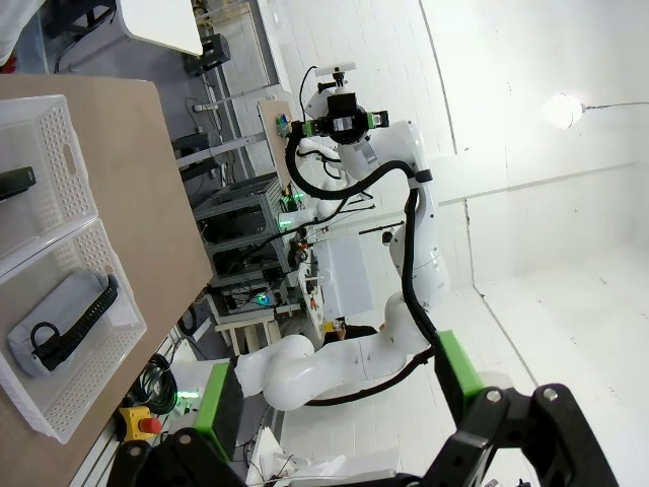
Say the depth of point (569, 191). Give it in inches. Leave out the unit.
137.2
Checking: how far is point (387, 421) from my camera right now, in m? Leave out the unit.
2.801
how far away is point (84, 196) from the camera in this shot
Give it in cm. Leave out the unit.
49.8
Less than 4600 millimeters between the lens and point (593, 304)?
Yes
